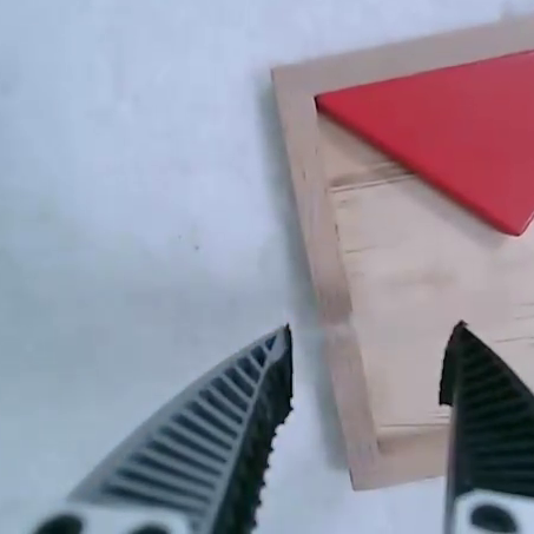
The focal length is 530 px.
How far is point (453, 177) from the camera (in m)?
0.146
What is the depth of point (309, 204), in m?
0.144
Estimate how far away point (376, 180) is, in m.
0.152
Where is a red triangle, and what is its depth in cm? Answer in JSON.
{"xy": [498, 120], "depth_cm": 14.5}
